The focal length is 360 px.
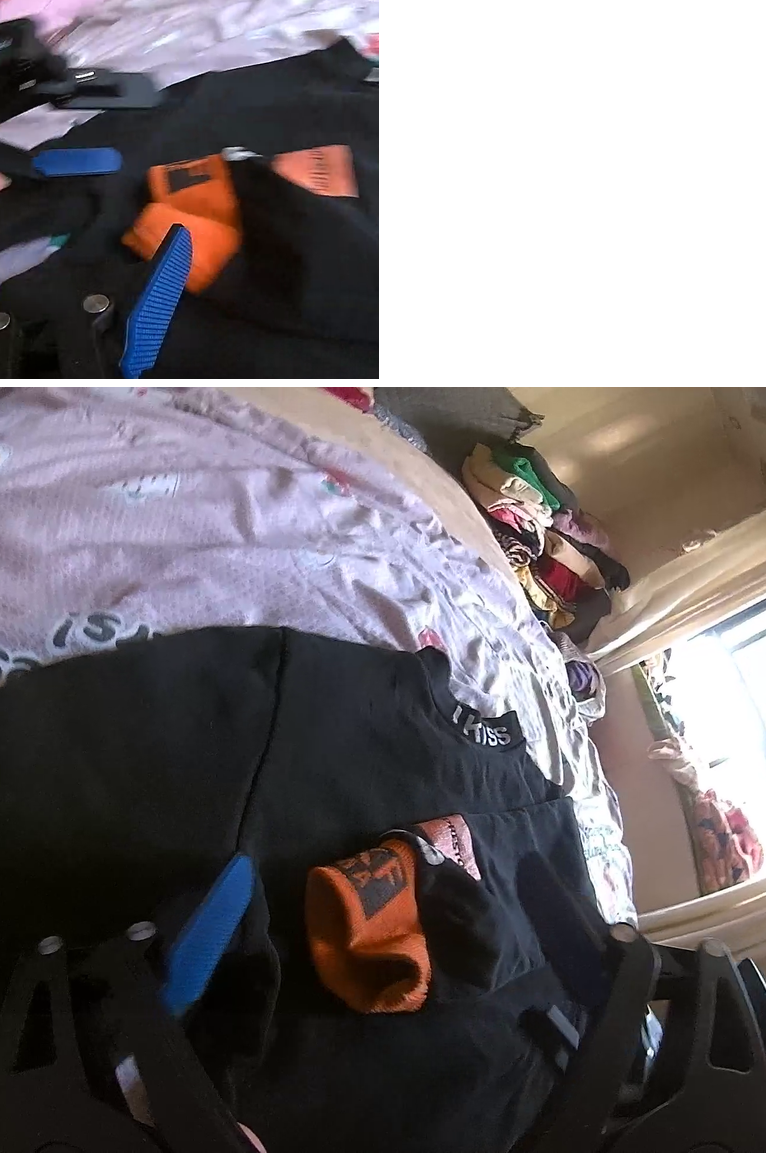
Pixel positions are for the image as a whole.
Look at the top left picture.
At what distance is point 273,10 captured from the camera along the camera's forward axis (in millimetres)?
413

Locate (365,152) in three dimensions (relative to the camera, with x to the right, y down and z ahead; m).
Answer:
(0.105, -0.021, 0.198)

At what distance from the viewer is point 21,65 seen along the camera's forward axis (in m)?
0.12

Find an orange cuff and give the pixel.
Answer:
(188, 225)

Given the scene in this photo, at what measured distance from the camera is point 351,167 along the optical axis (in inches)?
7.56

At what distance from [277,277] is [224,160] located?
0.284ft

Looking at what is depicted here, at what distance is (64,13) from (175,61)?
0.50 m

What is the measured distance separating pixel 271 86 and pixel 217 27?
190 millimetres

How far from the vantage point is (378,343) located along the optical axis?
0.425 feet

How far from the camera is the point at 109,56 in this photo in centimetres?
46.8

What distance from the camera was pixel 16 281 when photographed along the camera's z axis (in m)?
0.21

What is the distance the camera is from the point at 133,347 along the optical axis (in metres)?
0.08

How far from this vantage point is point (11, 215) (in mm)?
275

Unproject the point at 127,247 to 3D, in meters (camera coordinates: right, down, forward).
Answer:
(-0.038, 0.035, 0.214)

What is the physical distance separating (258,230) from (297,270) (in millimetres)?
32

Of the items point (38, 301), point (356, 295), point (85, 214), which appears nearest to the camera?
point (356, 295)

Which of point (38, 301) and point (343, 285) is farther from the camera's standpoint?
point (38, 301)

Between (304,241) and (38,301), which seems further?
(38,301)
